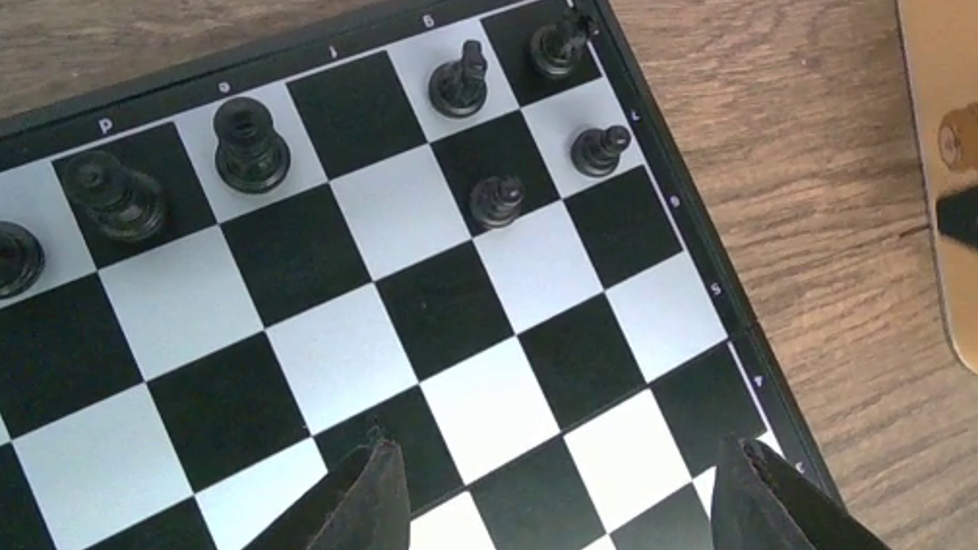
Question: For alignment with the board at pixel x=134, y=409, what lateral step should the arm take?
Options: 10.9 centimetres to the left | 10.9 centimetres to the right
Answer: 10.9 centimetres to the left

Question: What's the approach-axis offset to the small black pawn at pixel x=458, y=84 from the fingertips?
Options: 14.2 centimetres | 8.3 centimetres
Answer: 14.2 centimetres

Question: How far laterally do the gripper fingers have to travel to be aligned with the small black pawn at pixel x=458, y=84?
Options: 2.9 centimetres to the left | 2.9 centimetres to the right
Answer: 2.9 centimetres to the left

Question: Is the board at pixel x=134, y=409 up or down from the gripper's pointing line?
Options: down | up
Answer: down

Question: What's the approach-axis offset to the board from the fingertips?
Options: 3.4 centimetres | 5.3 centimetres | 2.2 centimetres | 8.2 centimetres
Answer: 8.2 centimetres

